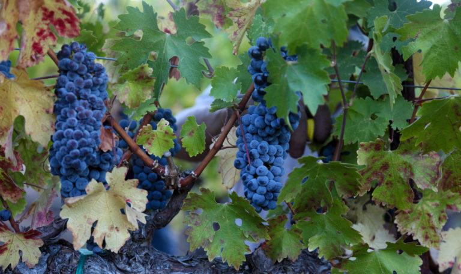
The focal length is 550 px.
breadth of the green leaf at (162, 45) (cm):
12.5
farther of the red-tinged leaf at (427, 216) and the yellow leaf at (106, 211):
red-tinged leaf
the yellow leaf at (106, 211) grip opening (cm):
9.3
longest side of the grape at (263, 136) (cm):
19.5
